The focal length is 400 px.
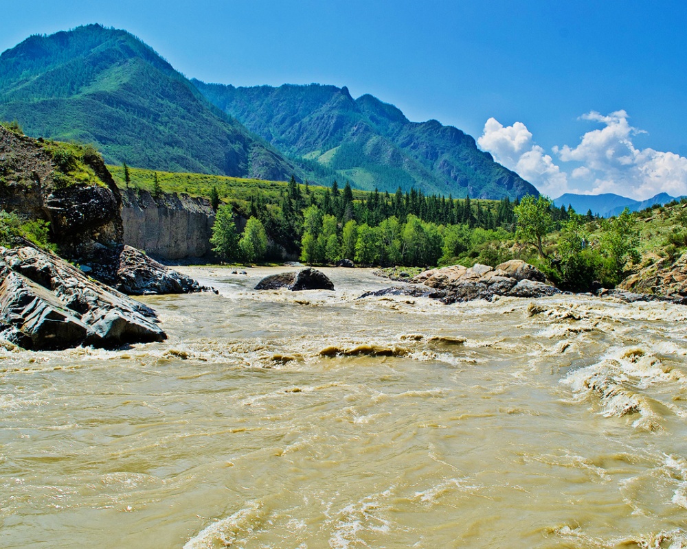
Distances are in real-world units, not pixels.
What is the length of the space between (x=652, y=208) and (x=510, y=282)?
3849 centimetres

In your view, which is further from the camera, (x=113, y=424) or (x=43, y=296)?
(x=43, y=296)

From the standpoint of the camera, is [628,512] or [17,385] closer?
[628,512]

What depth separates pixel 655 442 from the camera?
7.38 m

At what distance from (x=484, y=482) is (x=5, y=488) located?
6.51m

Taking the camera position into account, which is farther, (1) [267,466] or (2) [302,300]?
(2) [302,300]

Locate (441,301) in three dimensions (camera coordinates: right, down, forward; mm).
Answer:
(8074, 2238, 32969)

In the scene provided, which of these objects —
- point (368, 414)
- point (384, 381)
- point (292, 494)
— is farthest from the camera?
point (384, 381)

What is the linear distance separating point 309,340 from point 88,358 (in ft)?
24.9

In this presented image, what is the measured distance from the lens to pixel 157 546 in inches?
165

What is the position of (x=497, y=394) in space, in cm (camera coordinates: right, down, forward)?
(395, 308, 1028)

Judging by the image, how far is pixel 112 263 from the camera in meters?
28.7

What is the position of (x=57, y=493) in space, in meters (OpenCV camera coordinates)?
(-3.69, 2.82, 5.16)

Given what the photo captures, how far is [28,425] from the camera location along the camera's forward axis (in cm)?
728

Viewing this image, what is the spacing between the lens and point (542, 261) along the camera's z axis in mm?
43594

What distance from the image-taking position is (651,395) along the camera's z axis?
9.80m

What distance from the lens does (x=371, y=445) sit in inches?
283

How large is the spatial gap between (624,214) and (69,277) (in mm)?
48941

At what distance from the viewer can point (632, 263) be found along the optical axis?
38.7m

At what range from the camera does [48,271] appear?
15.5 m

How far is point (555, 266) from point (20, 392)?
146 ft

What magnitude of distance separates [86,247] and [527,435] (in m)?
30.1

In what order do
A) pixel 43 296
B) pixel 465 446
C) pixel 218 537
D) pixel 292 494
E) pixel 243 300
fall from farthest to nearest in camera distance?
pixel 243 300
pixel 43 296
pixel 465 446
pixel 292 494
pixel 218 537
